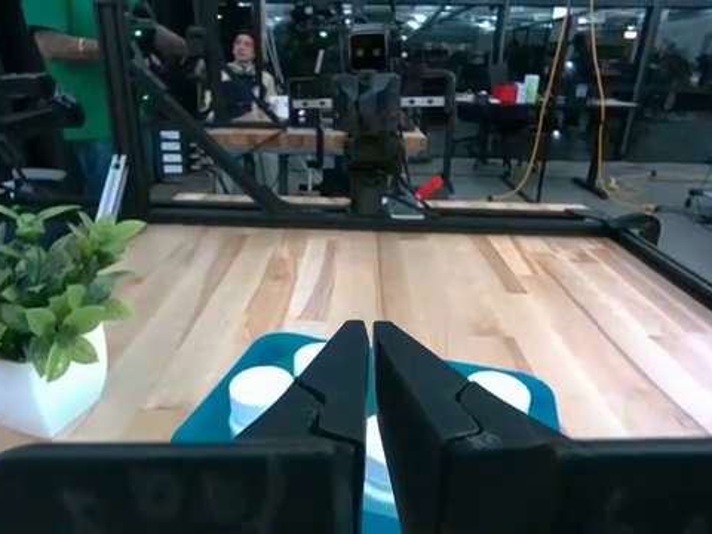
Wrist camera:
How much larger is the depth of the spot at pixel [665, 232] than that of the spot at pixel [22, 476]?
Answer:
Estimated 344.0 cm.
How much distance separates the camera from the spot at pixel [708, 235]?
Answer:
Around 343.2 cm.
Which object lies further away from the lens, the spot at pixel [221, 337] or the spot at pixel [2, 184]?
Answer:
The spot at pixel [2, 184] is further.
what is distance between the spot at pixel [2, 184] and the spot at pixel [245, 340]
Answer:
Somewhere around 57.2 cm.
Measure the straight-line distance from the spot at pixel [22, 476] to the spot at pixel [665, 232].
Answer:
Roughly 409.2 cm in a straight line.
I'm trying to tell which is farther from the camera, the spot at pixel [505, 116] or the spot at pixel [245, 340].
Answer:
That's the spot at pixel [505, 116].
